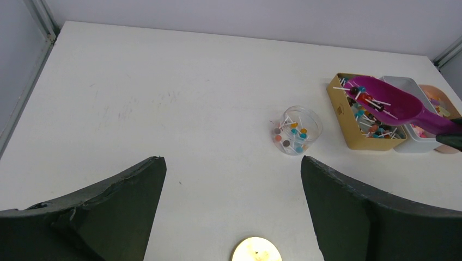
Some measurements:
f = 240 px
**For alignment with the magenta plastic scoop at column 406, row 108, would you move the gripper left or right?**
Right

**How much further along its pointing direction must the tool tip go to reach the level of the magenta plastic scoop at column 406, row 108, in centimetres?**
Approx. 19.2 cm

